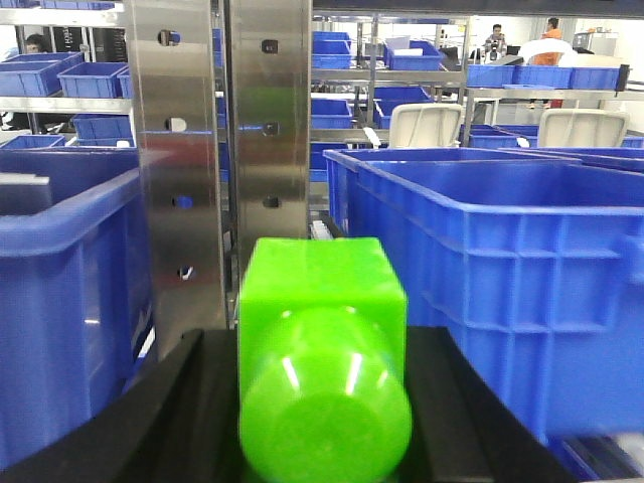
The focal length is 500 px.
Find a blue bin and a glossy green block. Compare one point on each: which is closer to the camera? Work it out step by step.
Blue bin: pixel (74, 261), depth ≈ 23.8 cm
Glossy green block: pixel (325, 418), depth ≈ 8.2 cm
Compare the depths: 8.2 < 23.8
Closer: glossy green block
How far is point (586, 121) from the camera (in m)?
2.206
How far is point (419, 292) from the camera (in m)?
0.394
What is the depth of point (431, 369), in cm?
9.7
